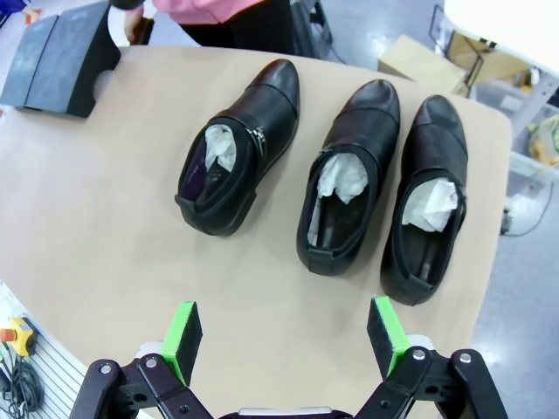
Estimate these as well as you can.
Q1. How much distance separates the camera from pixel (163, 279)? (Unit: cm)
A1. 41.2 cm

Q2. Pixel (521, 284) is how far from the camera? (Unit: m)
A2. 1.085 m

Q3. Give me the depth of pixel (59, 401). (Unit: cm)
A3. 54.4 cm

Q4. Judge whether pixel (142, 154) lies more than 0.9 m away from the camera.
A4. no

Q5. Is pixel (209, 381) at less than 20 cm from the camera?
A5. no

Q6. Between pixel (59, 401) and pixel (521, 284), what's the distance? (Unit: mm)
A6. 1704 mm

